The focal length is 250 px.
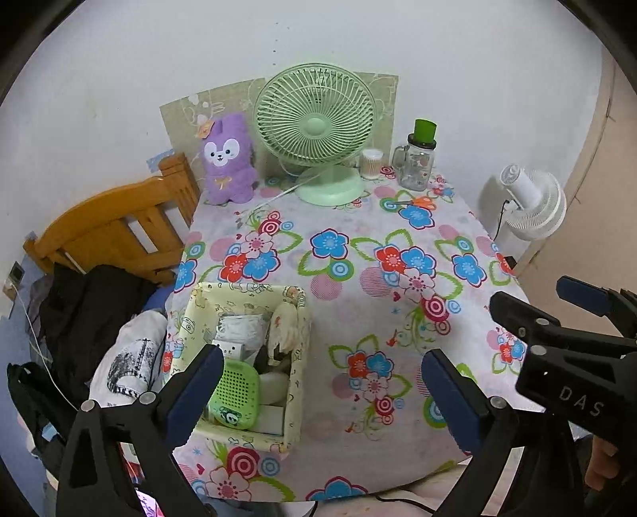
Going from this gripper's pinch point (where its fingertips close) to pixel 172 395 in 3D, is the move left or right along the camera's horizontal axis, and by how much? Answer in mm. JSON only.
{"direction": "left", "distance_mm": 54}

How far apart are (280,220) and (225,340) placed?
29.7 cm

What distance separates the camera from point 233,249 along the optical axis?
481 millimetres

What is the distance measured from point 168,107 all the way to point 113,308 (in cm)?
64.6

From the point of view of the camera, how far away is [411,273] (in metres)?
0.43

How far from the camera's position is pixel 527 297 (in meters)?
1.15

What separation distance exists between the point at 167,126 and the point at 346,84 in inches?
18.15

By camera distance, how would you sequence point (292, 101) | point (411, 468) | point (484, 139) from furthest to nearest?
point (484, 139), point (292, 101), point (411, 468)

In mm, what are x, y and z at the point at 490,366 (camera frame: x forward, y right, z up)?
(315, 281, -148)

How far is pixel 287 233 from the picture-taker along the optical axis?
501mm

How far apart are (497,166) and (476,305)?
0.68 metres

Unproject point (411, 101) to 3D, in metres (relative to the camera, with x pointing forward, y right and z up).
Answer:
(0.497, 0.243, 0.474)

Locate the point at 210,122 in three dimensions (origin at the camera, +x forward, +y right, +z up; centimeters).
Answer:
(45.3, -26.4, 37.1)

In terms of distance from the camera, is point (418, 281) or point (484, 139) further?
point (484, 139)

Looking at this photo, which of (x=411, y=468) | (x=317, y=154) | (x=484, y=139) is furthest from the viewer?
(x=484, y=139)

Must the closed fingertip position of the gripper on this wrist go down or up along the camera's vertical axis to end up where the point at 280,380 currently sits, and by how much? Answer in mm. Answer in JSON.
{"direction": "down", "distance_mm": 95}

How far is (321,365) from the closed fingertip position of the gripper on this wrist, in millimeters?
231

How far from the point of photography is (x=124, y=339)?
1.658 ft

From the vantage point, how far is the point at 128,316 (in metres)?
0.62

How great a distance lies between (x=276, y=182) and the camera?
2.024 ft

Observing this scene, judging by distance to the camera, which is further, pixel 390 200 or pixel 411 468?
pixel 390 200

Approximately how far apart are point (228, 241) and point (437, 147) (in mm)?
663

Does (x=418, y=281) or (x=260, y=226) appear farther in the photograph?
(x=260, y=226)

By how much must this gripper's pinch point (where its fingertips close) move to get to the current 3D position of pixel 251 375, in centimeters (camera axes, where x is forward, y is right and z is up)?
(13.7, -8.3, -8.1)

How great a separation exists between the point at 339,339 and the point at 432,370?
271mm

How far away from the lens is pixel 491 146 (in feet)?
2.02

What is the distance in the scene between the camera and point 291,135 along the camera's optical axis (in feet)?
1.21
